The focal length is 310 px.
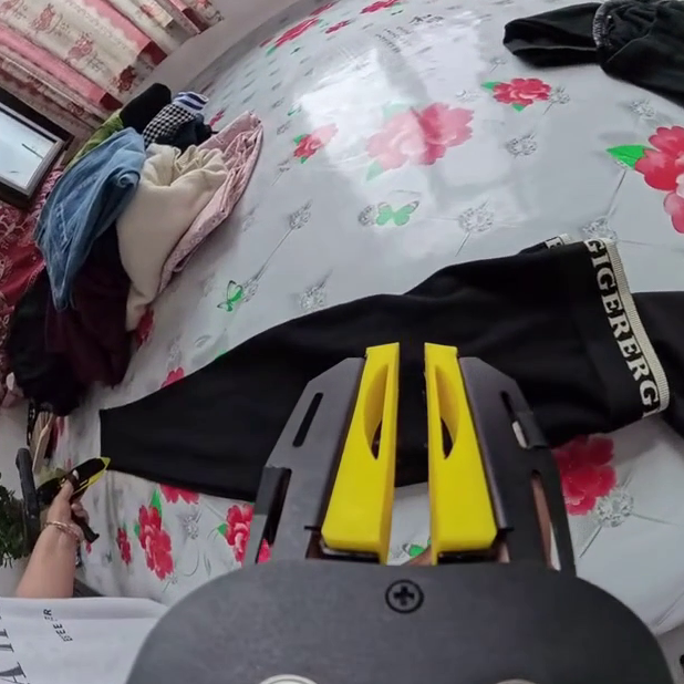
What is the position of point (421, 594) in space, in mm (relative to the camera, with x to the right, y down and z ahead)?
(12, 45, 42)

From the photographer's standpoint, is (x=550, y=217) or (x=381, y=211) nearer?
(x=550, y=217)

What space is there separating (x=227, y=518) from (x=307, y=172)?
1.840 feet

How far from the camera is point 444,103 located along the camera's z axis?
1.318ft

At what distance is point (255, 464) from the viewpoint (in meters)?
0.38

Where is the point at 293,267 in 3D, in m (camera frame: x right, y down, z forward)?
(-0.071, -0.107, 0.443)

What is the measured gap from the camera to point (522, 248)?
280 mm

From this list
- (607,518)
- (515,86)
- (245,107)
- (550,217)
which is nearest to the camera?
(607,518)

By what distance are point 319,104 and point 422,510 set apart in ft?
2.50

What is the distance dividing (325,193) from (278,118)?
383 mm

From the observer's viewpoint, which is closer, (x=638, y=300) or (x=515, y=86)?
(x=638, y=300)

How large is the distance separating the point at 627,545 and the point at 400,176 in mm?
500

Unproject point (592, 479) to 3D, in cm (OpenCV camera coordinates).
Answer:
(21.1, 11.9, 19.1)

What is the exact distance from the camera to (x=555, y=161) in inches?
11.21

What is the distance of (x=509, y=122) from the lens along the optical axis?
33.2 cm

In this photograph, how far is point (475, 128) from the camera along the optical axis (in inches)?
14.04

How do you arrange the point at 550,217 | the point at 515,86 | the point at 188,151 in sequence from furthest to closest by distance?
1. the point at 188,151
2. the point at 515,86
3. the point at 550,217

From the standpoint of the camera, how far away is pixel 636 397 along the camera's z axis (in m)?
0.16

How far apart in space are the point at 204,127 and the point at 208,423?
850mm

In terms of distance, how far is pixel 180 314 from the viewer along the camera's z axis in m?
0.59

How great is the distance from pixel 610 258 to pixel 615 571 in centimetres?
27.9

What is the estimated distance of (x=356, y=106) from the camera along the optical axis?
0.51 metres
